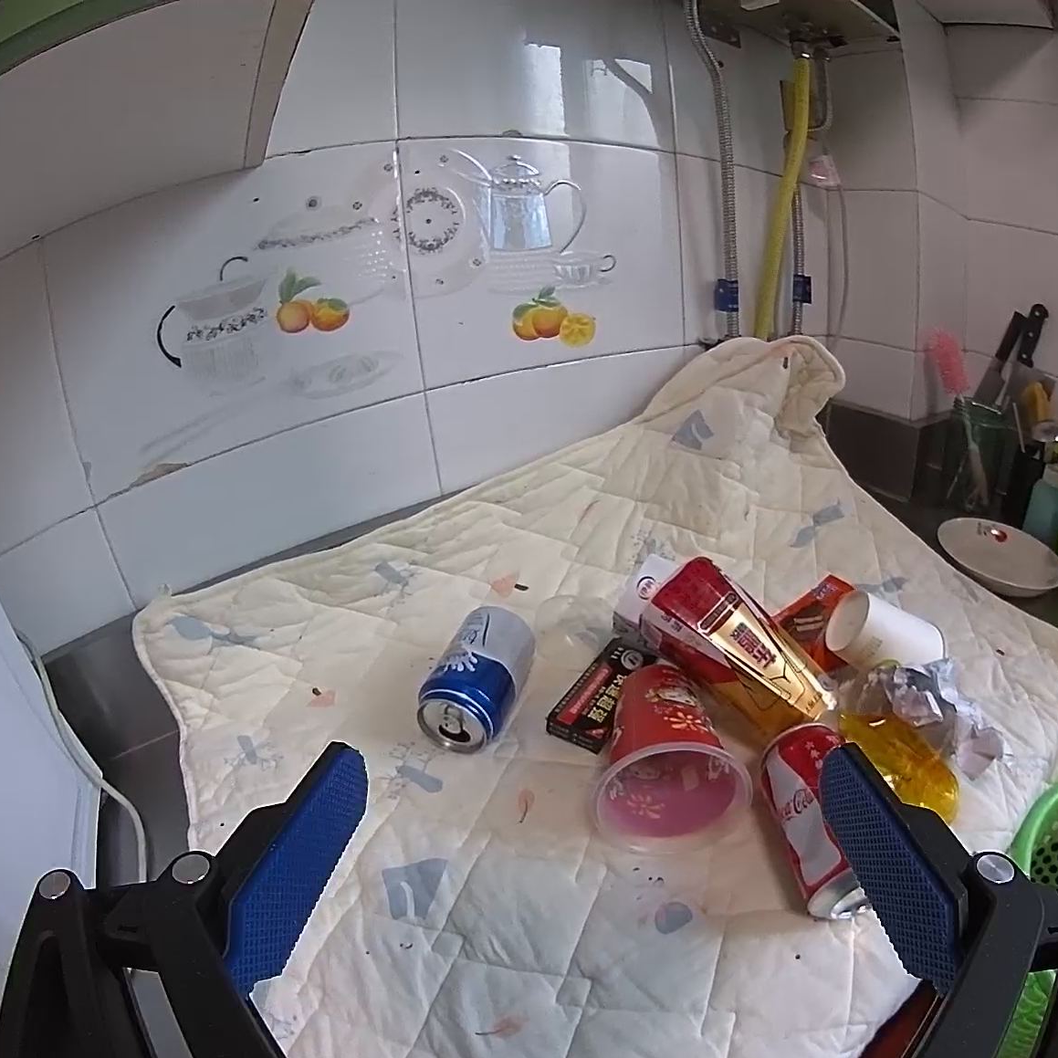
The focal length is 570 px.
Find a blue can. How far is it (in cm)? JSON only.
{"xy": [464, 702], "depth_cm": 37.2}
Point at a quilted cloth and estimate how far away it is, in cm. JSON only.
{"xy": [499, 999], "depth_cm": 23.9}
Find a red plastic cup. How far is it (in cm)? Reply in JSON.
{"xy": [672, 789], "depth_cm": 35.8}
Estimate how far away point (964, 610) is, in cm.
49.7
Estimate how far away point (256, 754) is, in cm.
39.1
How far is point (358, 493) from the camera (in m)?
0.487
